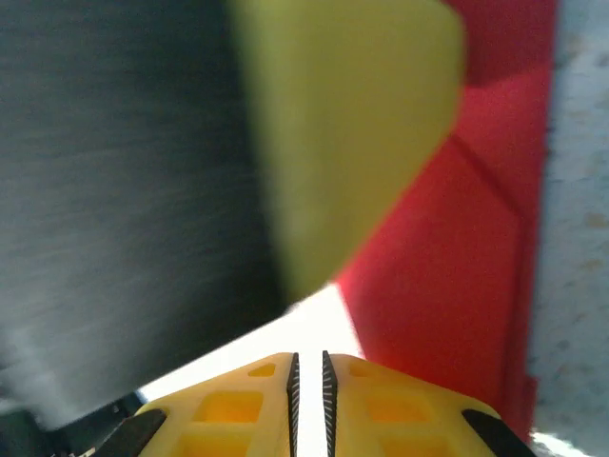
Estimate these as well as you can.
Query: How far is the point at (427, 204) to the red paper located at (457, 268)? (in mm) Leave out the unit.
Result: 14
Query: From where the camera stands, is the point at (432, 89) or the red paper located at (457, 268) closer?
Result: point at (432, 89)
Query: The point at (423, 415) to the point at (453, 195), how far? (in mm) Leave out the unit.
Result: 41
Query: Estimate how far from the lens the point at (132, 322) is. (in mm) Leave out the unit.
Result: 36
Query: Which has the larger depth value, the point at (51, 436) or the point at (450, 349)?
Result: point at (51, 436)
